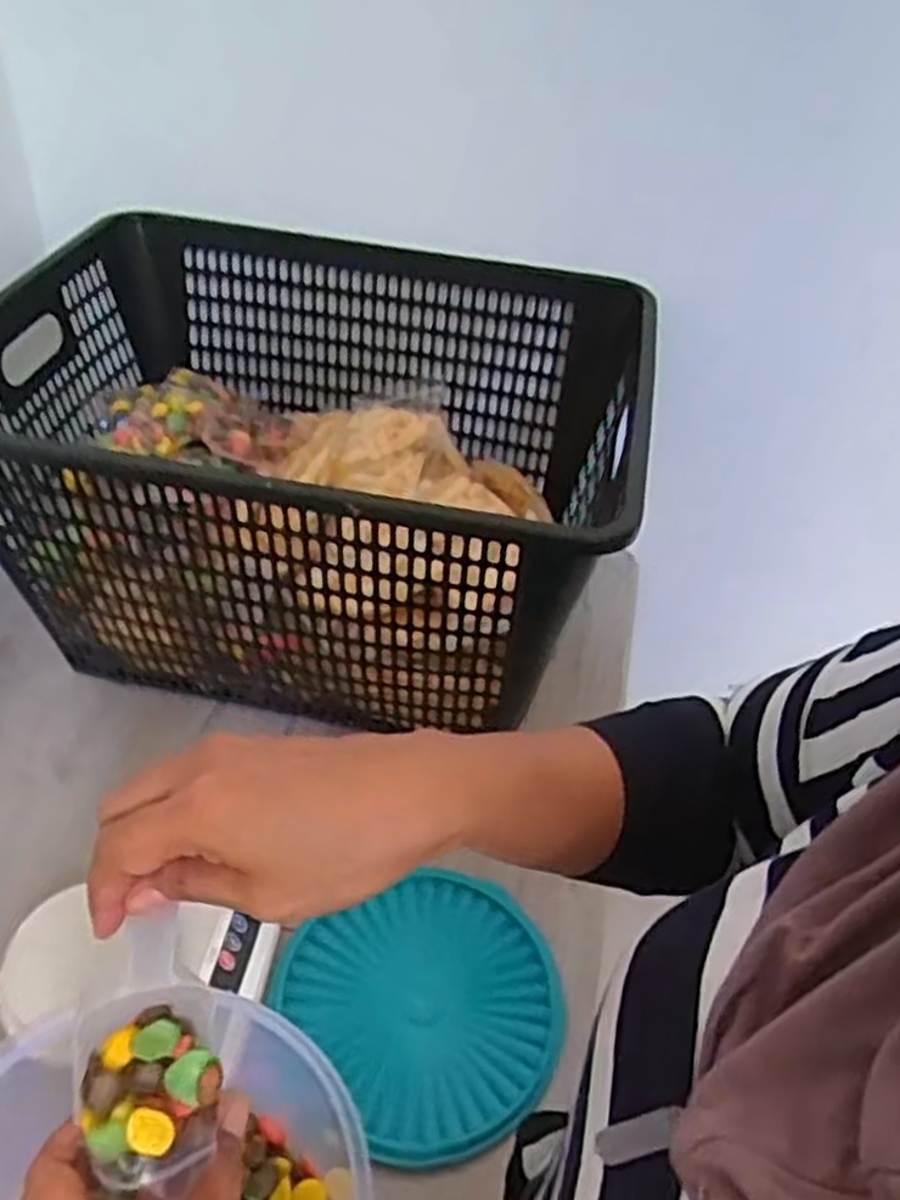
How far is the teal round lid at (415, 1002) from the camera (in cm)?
66.9
